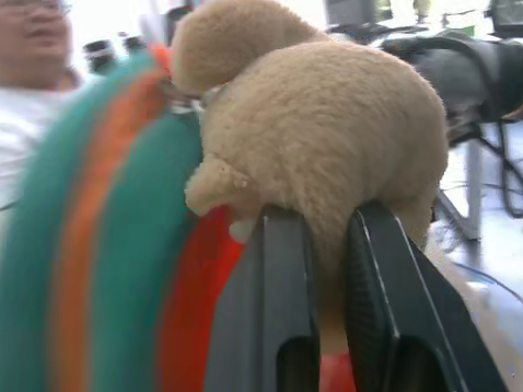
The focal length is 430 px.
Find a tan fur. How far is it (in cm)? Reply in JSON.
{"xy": [335, 116], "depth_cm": 8.5}
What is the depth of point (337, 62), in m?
0.09
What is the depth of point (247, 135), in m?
0.09
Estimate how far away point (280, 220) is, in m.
0.08
